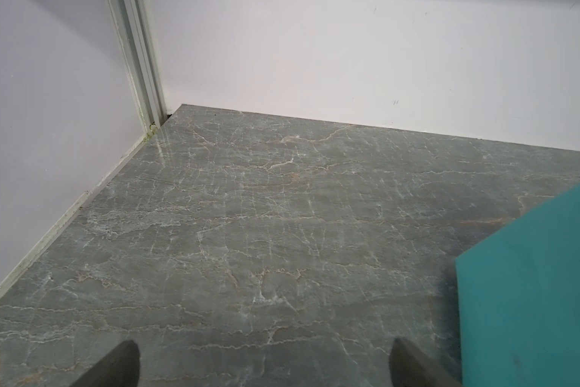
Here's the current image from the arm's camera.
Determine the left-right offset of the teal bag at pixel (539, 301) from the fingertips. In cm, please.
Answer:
right 14.9 cm
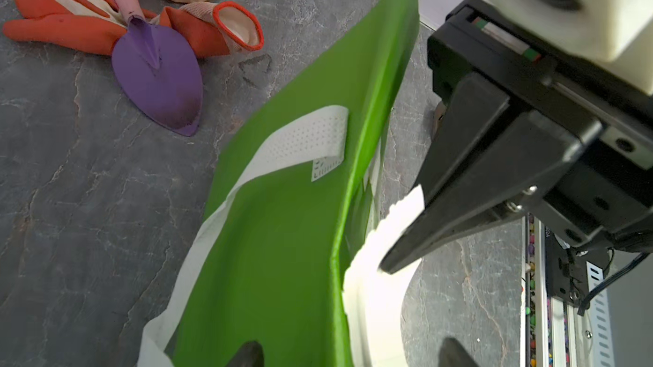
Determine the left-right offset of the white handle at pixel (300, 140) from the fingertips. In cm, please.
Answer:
left 1.9 cm
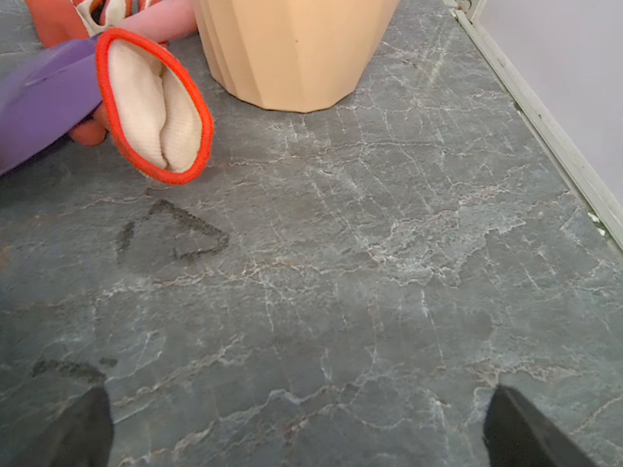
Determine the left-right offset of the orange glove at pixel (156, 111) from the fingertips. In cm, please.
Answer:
left 6.4 cm
